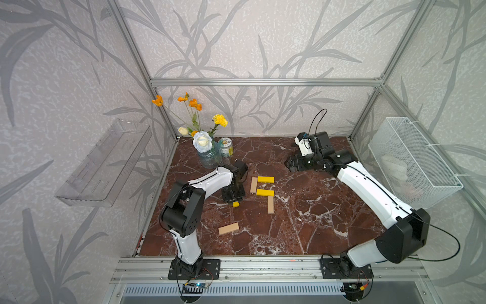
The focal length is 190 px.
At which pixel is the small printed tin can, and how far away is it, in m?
(225, 144), 1.076 m
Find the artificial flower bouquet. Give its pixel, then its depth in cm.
(203, 142), 75.6 cm
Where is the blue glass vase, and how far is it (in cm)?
(207, 159), 108.6 cm
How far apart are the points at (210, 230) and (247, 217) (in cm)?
17.5
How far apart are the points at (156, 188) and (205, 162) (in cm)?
30.7
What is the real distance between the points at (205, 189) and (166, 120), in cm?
77.6
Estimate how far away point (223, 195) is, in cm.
83.2
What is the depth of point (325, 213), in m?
0.906
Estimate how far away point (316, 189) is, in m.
0.989
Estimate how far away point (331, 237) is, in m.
0.836
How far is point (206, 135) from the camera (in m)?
0.760
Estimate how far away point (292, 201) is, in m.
0.949
